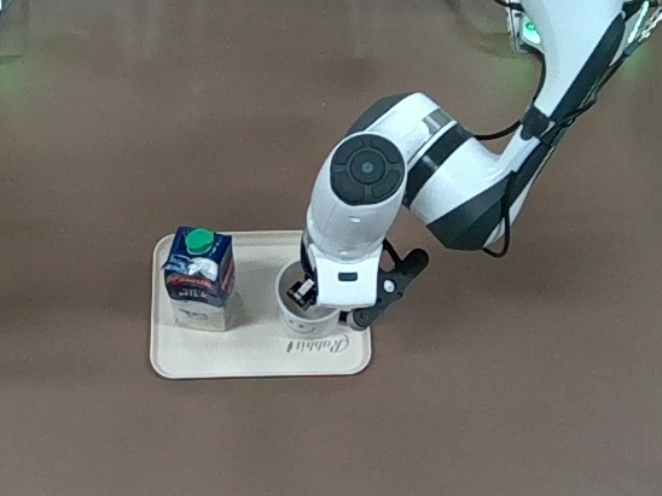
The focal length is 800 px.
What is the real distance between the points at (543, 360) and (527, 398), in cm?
6.3
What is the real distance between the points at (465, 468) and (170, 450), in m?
0.392
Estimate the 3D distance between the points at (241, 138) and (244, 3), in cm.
25.4
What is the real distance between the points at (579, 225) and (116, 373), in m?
0.706
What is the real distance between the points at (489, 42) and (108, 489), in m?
0.922
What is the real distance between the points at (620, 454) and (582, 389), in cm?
9.6
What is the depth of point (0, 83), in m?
1.281
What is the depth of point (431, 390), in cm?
108.6
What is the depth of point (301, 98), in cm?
124.2
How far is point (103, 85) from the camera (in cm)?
127.9
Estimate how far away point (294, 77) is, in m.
1.262
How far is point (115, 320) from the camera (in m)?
1.135
